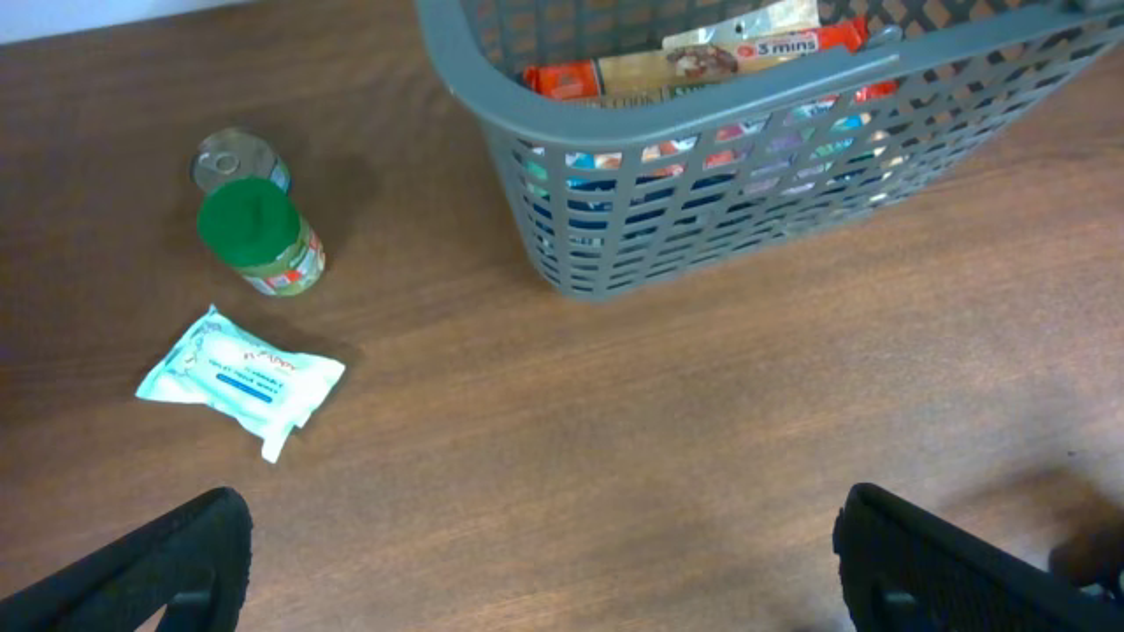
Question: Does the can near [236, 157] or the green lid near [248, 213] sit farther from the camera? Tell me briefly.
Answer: Farther: the can

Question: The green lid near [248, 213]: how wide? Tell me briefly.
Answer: roughly 6.5 centimeters

